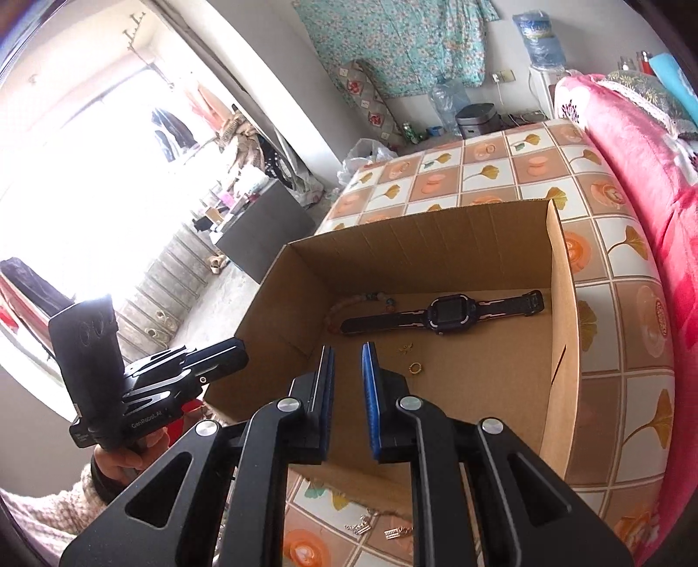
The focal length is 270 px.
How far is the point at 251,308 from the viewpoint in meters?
0.291

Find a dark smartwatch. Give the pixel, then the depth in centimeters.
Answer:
(445,312), 26.4 centimeters

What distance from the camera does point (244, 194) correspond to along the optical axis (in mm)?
1519

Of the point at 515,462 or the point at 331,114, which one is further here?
the point at 331,114

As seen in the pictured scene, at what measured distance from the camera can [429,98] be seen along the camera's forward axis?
152.9 centimetres

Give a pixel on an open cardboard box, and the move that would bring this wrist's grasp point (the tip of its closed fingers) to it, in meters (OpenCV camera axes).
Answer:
(563, 327), offset (0.147, -0.010, 0.008)

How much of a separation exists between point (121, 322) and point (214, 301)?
0.972m

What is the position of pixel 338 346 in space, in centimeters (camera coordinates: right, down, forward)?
(-0.9, 7.4, 33.5)

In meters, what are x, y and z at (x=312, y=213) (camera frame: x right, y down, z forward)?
(-0.244, -0.536, 1.869)

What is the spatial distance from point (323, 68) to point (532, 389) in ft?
7.454

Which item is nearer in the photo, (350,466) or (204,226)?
(350,466)

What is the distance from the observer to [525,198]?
30.8cm

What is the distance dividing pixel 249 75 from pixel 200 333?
1.860 m

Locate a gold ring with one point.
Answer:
[415, 369]

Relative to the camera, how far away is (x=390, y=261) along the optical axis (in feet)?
0.953

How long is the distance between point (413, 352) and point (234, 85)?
1970 mm

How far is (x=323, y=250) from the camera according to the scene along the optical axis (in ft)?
1.057

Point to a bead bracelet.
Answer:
[362, 301]

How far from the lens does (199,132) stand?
184.9cm

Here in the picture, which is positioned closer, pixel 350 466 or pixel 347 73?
pixel 350 466

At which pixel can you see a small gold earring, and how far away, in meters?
[406, 349], 0.280 meters

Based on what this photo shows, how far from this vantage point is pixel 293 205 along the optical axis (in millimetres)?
1595
